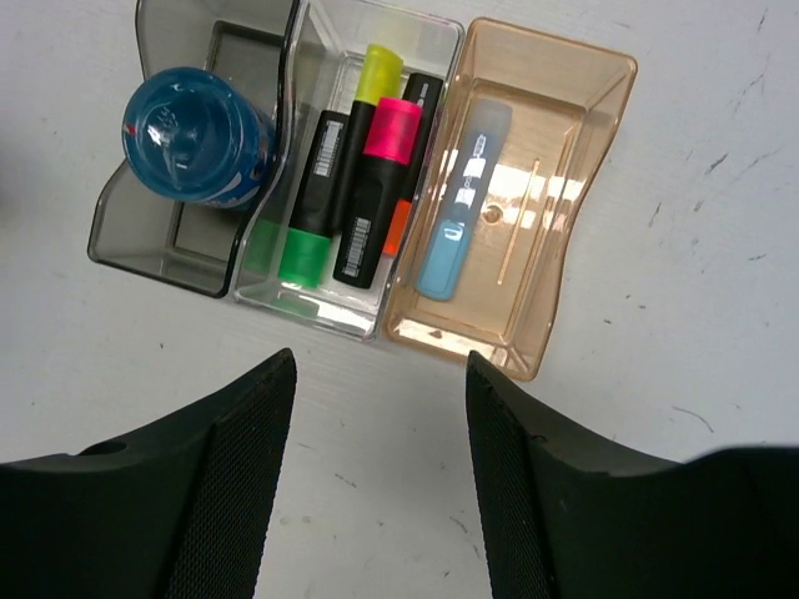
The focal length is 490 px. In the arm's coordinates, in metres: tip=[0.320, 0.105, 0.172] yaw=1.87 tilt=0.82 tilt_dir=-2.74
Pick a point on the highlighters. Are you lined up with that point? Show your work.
Highlighters: pixel (363, 206)
Where the gripper would land, going straight down: (416, 316)
Gap right in the image ≈ -0.027 m
Gap up in the image ≈ 0.064 m
Image right, in the arm's axes = (cos(yaw), sin(yaw)) = (cos(1.87), sin(1.87)) = (-0.295, 0.956)
Image up, in the arm's axes = (-sin(yaw), cos(yaw)) = (-0.956, -0.295)
Move = gap right * image right + gap up * image up = -0.027 * (-0.295, 0.956) + 0.064 * (-0.956, -0.295) = (-0.053, -0.045) m
Goal = tip + move = (0.320, 0.105) + (-0.053, -0.045) = (0.267, 0.060) m
Distance to move = sqrt((-0.053)^2 + (-0.045)^2) = 0.070 m
Lined up (within 0.02 m)? 0.070 >= 0.02, so no
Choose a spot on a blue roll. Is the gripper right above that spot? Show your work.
Blue roll: pixel (194, 139)
Where the gripper would land, going straight down: (416, 316)
Gap right in the image ≈ -0.102 m
Gap up in the image ≈ 0.090 m
Image right, in the arm's axes = (cos(yaw), sin(yaw)) = (cos(1.87), sin(1.87)) = (-0.295, 0.956)
Image up, in the arm's axes = (-sin(yaw), cos(yaw)) = (-0.956, -0.295)
Move = gap right * image right + gap up * image up = -0.102 * (-0.295, 0.956) + 0.090 * (-0.956, -0.295) = (-0.056, -0.124) m
Goal = tip + move = (0.320, 0.105) + (-0.056, -0.124) = (0.264, -0.019) m
Distance to move = sqrt((-0.056)^2 + (-0.124)^2) = 0.136 m
Lined up (within 0.02 m)? 0.136 >= 0.02, so no
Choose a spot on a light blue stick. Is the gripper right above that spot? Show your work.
Light blue stick: pixel (456, 212)
Where the gripper would land, going straight down: (416, 316)
Gap right in the image ≈ 0.024 m
Gap up in the image ≈ 0.063 m
Image right, in the arm's axes = (cos(yaw), sin(yaw)) = (cos(1.87), sin(1.87)) = (-0.295, 0.956)
Image up, in the arm's axes = (-sin(yaw), cos(yaw)) = (-0.956, -0.295)
Move = gap right * image right + gap up * image up = 0.024 * (-0.295, 0.956) + 0.063 * (-0.956, -0.295) = (-0.067, 0.004) m
Goal = tip + move = (0.320, 0.105) + (-0.067, 0.004) = (0.253, 0.109) m
Distance to move = sqrt((-0.067)^2 + 0.004^2) = 0.067 m
Lined up (within 0.02 m)? 0.067 >= 0.02, so no
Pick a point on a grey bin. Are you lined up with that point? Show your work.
Grey bin: pixel (189, 243)
Where the gripper would land, going straight down: (416, 316)
Gap right in the image ≈ -0.148 m
Gap up in the image ≈ 0.045 m
Image right, in the arm's axes = (cos(yaw), sin(yaw)) = (cos(1.87), sin(1.87)) = (-0.295, 0.956)
Image up, in the arm's axes = (-sin(yaw), cos(yaw)) = (-0.956, -0.295)
Move = gap right * image right + gap up * image up = -0.148 * (-0.295, 0.956) + 0.045 * (-0.956, -0.295) = (0.001, -0.155) m
Goal = tip + move = (0.320, 0.105) + (0.001, -0.155) = (0.321, -0.050) m
Distance to move = sqrt(0.001^2 + (-0.155)^2) = 0.155 m
Lined up (within 0.02 m)? 0.155 >= 0.02, so no
